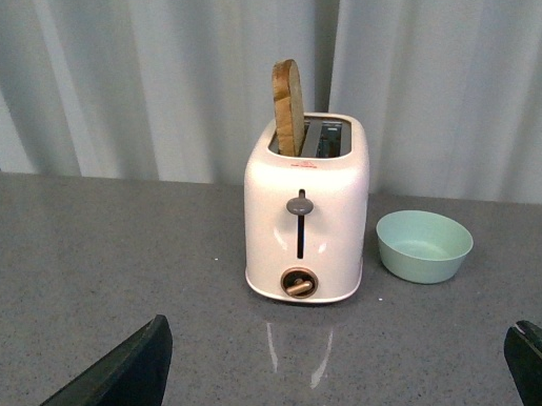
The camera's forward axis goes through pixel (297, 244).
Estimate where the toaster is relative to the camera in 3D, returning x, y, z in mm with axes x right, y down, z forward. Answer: 7, -39, 380
